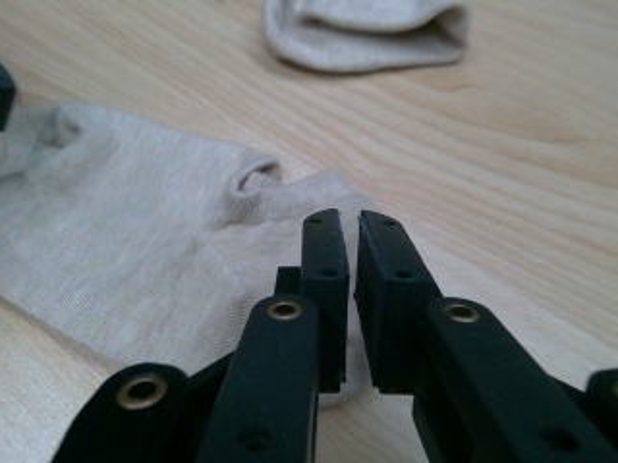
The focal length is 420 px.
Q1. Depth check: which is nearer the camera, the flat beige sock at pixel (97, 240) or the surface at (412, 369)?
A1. the surface at (412, 369)

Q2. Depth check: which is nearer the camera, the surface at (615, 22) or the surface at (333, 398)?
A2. the surface at (333, 398)

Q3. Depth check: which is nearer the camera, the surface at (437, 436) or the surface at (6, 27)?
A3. the surface at (437, 436)

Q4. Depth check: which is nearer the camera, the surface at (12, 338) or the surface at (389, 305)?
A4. the surface at (389, 305)

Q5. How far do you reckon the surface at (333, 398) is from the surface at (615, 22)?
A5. 23.8cm

